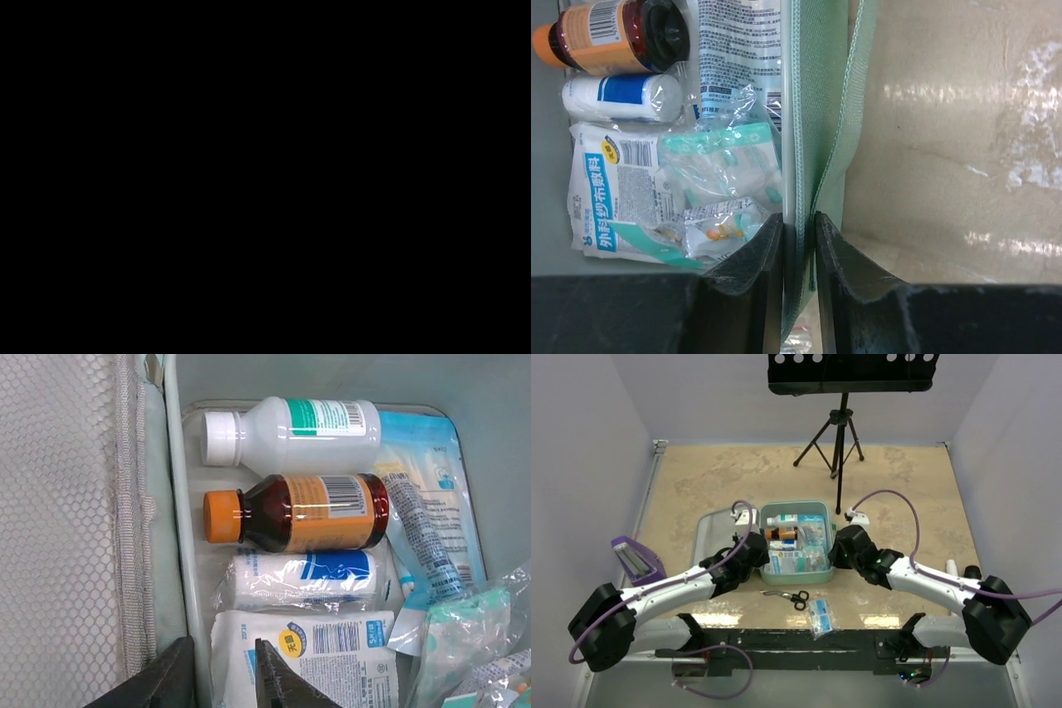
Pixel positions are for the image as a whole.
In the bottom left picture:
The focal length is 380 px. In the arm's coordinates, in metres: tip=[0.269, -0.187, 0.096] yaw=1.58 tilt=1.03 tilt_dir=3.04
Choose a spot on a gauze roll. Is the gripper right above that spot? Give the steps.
Gauze roll: pixel (306, 578)
Going straight down, the gripper lands at: (208, 650)
Gap right in the image ≈ 0.052 m
Gap up in the image ≈ 0.039 m
Image right, in the arm's axes = (cos(yaw), sin(yaw)) = (cos(1.58), sin(1.58)) = (-0.009, 1.000)
Image up, in the arm's axes = (-sin(yaw), cos(yaw)) = (-1.000, -0.009)
Move = gap right × image right + gap up × image up = 0.052 × (-0.009, 1.000) + 0.039 × (-1.000, -0.009) = (-0.039, 0.052) m
New position = tip + move = (0.269, -0.187) + (-0.039, 0.052) = (0.230, -0.135) m
Distance to move = √((-0.039)² + 0.052²) = 0.065 m
Lined up (within 0.02 m)? 0.065 ≥ 0.02, so no
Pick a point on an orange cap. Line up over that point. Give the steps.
Orange cap: pixel (223, 516)
Going straight down, the gripper lands at: (208, 650)
Gap right in the image ≈ 0.005 m
Gap up in the image ≈ 0.068 m
Image right, in the arm's axes = (cos(yaw), sin(yaw)) = (cos(1.58), sin(1.58)) = (-0.009, 1.000)
Image up, in the arm's axes = (-sin(yaw), cos(yaw)) = (-1.000, -0.009)
Move = gap right × image right + gap up × image up = 0.005 × (-0.009, 1.000) + 0.068 × (-1.000, -0.009) = (-0.068, 0.004) m
New position = tip + move = (0.269, -0.187) + (-0.068, 0.004) = (0.201, -0.183) m
Distance to move = √((-0.068)² + 0.004²) = 0.068 m
Lined up to begin with (within 0.02 m)? 0.068 ≥ 0.02, so no
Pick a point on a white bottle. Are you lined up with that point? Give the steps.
White bottle: pixel (292, 427)
Going straight down, the gripper lands at: (208, 650)
Gap right in the image ≈ 0.041 m
Gap up in the image ≈ 0.120 m
Image right, in the arm's axes = (cos(yaw), sin(yaw)) = (cos(1.58), sin(1.58)) = (-0.009, 1.000)
Image up, in the arm's axes = (-sin(yaw), cos(yaw)) = (-1.000, -0.009)
Move = gap right × image right + gap up × image up = 0.041 × (-0.009, 1.000) + 0.120 × (-1.000, -0.009) = (-0.120, 0.040) m
New position = tip + move = (0.269, -0.187) + (-0.120, 0.040) = (0.149, -0.147) m
Distance to move = √((-0.120)² + 0.040²) = 0.126 m
Lined up (within 0.02 m)? 0.126 ≥ 0.02, so no
